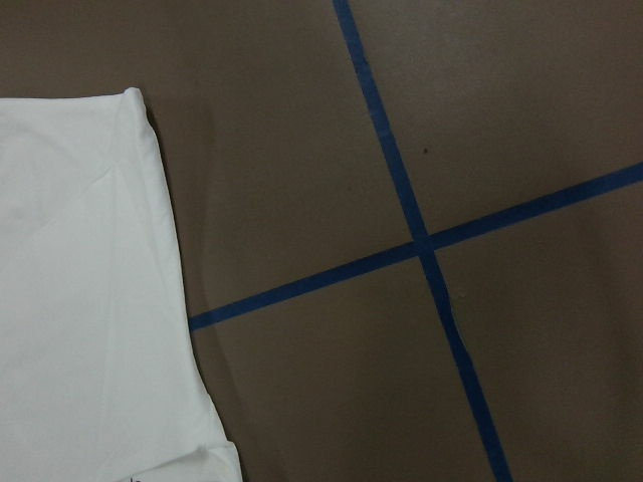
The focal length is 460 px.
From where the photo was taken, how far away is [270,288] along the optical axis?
0.324m

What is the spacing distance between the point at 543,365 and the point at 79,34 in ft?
1.392

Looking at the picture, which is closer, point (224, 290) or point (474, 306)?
point (474, 306)

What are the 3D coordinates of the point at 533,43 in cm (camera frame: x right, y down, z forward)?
(13.0, -12.1, 28.6)

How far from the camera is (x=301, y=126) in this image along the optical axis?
1.064 feet

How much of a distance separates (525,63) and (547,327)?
162 millimetres

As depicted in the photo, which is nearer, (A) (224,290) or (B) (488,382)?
(B) (488,382)

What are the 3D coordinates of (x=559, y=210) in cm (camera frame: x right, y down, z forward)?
(14.1, -1.7, 27.7)

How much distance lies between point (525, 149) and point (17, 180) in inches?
15.49

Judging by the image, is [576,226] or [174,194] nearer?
[576,226]

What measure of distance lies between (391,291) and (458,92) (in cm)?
13.4

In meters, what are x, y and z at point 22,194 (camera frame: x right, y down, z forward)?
(-0.250, -0.038, 0.386)

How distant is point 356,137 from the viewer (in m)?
0.313

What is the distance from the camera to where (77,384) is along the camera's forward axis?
355 mm

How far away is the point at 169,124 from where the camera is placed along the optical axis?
0.354 m

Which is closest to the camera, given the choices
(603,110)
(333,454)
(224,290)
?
(603,110)

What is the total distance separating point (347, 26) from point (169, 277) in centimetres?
21.7

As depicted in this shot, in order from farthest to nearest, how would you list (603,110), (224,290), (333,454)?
(224,290) → (333,454) → (603,110)

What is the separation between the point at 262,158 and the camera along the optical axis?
33.1cm

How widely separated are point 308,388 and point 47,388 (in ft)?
0.696

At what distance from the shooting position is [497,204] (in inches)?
11.29

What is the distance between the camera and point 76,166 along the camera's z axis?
0.372 metres

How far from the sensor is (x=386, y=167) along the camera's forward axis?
30.6cm
